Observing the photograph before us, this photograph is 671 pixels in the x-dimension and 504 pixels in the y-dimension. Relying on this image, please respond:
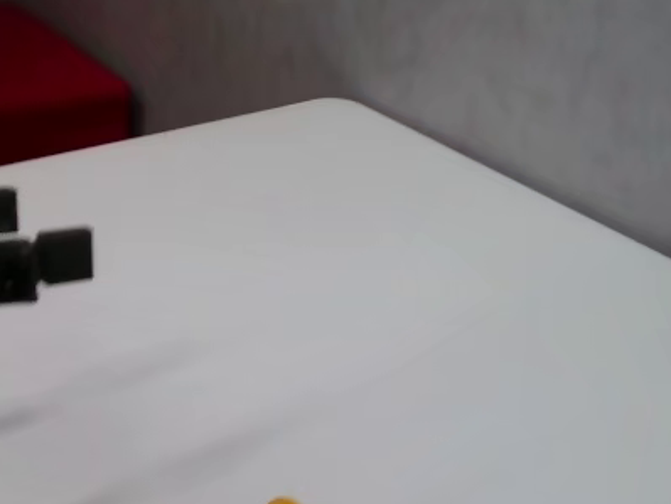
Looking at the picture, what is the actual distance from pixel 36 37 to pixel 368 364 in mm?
926

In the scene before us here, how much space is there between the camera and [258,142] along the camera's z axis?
76.8 cm

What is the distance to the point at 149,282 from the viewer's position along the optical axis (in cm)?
57.5

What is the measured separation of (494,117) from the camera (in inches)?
29.50

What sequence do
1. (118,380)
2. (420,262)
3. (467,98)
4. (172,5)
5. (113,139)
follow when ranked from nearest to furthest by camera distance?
(118,380) < (420,262) < (467,98) < (172,5) < (113,139)

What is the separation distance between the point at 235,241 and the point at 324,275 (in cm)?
6.4

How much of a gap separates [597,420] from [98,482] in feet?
0.76

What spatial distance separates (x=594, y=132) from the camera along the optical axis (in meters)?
0.68

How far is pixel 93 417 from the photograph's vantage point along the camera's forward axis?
18.40 inches

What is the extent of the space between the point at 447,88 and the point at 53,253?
1.650ft

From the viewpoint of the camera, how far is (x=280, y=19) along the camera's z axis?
0.93 meters

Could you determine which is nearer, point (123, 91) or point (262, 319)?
point (262, 319)

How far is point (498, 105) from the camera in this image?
0.74 metres

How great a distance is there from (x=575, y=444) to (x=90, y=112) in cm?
81.6

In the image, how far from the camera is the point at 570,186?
708 millimetres

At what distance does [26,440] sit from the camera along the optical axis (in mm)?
451

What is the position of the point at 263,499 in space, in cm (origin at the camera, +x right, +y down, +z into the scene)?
(-3.0, 10.3, 42.6)

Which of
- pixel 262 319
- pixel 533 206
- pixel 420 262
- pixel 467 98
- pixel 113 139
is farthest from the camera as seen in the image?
pixel 113 139

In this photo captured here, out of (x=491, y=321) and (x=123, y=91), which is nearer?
(x=491, y=321)

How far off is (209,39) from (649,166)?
0.53m

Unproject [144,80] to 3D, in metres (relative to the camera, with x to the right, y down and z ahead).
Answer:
(-0.215, -0.194, 1.178)

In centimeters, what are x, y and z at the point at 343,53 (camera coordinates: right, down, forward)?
(0.7, -16.9, 87.1)

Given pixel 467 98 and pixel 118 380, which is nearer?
pixel 118 380
